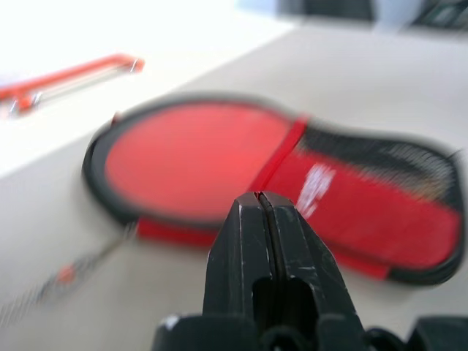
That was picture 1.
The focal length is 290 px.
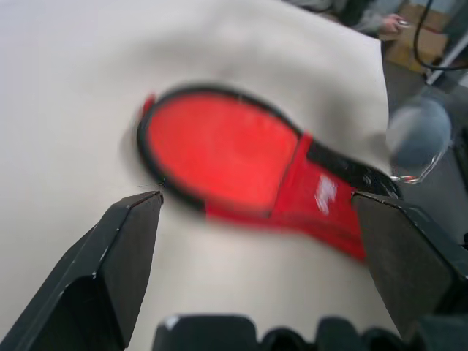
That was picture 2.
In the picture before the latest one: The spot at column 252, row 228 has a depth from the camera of three inches.
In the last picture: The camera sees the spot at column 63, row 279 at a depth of two inches.
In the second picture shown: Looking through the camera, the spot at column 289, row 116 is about fourteen inches away.
